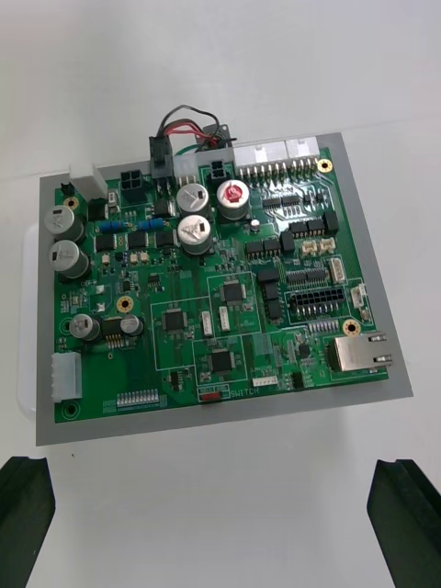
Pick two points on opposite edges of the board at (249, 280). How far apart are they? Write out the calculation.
Actual size ≈ 16.9 cm
Endpoints: (54, 305), (360, 266)
Size in the image = √((360 - 54)² + (305 - 266)²) = 308 px
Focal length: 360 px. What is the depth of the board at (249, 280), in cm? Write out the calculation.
Distance = focal length · actual size / size in the image = 360 · 16.9 / 308 = 19.8 cm
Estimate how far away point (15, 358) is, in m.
0.339
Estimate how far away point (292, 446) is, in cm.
30.5
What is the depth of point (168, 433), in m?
0.315
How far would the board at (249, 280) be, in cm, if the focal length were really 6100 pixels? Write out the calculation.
Distance = focal length · actual size / size in the image = 6100 · 16.9 / 308 = 334.7 cm
